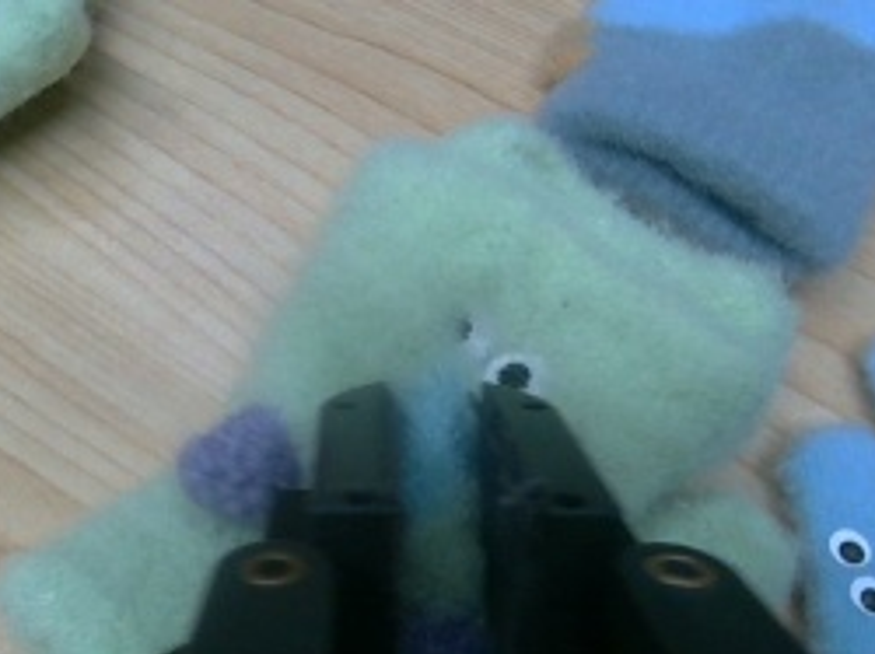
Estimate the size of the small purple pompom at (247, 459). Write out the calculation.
Physical size ≈ 1.3 cm
Edge pixels: (204, 503), (283, 424)
Size in the image = √((283 - 204)² + (503 - 424)²) = 112 px
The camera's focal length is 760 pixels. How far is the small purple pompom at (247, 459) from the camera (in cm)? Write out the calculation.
Distance = focal length · physical size / size in the image = 760 · 1.3 / 112 = 8.8 cm
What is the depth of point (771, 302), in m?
0.098
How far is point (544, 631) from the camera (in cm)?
7.3
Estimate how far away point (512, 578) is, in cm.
7.5
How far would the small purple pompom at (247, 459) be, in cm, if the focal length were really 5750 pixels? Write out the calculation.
Distance = focal length · physical size / size in the image = 5750 · 1.3 / 112 = 66.7 cm
